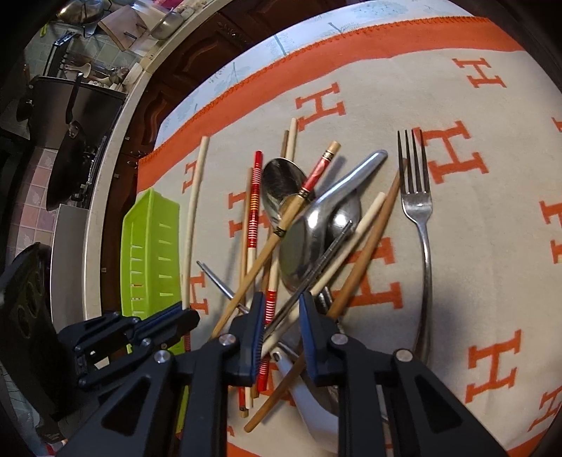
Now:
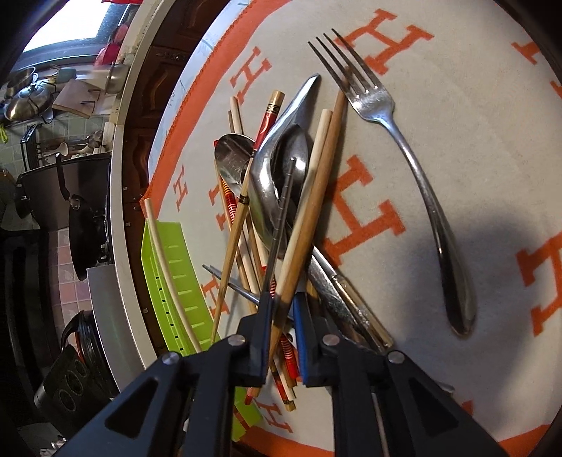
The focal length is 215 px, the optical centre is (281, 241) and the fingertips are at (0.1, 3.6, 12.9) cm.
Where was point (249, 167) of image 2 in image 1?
[298, 205]
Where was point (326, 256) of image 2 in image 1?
[333, 303]
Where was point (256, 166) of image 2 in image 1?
[312, 212]
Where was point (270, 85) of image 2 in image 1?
[337, 131]
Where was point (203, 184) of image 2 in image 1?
[225, 183]
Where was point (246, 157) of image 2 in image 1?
[293, 188]
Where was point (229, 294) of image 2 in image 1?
[216, 297]
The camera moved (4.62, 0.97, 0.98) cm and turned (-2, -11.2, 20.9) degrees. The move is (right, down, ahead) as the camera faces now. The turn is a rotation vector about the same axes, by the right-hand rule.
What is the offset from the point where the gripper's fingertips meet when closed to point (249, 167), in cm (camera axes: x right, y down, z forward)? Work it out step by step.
In image 1: (298, 205)
Lens distortion: small
Corrected for the turn = (298, 205) rotated by (2, 11.2, -20.9) degrees = (325, 185)
Disparity in x = 325 - 249 = 76 px
Pixels from centre = 325 - 281 = 44 px
Depth = (focal length * move right - pixels from centre * move ahead) / disparity = (215 * 4.62 - 44 * 0.98) / 76 = (993.3 - 43.12) / 76 = 950.18 / 76 = 12.5 cm
Right of the camera ≈ -1.9 cm
Down from the camera ≈ -4.6 cm
Offset = (right, down, depth) - fingertips = (-1.9, -4.6, 12.5) - (0.1, 3.6, 12.9) = (-2.0, -8.2, -0.4) cm
Between the fingers? no
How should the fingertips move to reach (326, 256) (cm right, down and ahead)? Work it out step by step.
In image 1: (333, 303)
Lens distortion: small
Corrected for the turn = (333, 303) rotated by (2, 11.2, -20.9) degrees = (398, 268)
Disparity in x = 398 - 326 = 72 px
Pixels from centre = 398 - 281 = 117 px
Depth = (focal length * move right - pixels from centre * move ahead) / disparity = (215 * 4.62 - 117 * 0.98) / 72 = (993.3 - 114.66) / 72 = 878.64 / 72 = 12.2 cm
Right of the camera = (x - centre x) * depth / focal length = (326 - 281) * 12.2 / 215 = 2.6 cm
Down from the camera = (y - centre y) * depth / focal length = (256 - 241) * 12.2 / 215 = 0.9 cm
Offset = (right, down, depth) - fingertips = (2.6, 0.9, 12.2) - (0.1, 3.6, 12.9) = (2.5, -2.7, -0.7) cm
Between the fingers? no
